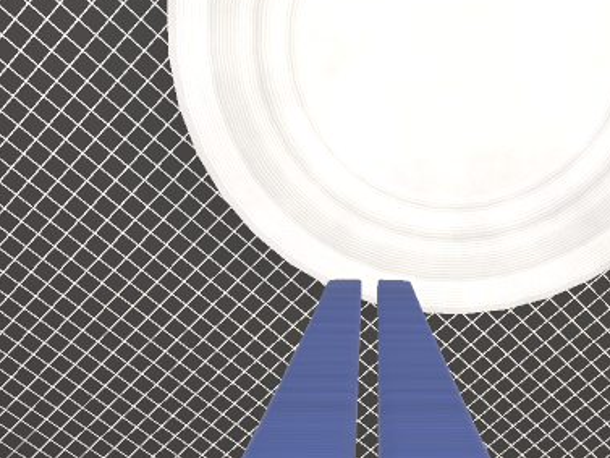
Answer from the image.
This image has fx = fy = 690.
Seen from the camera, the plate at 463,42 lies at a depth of eleven inches.
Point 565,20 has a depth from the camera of eleven inches.
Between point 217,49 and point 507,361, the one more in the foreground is point 217,49.
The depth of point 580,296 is thirteen inches.
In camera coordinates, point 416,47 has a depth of eleven inches.
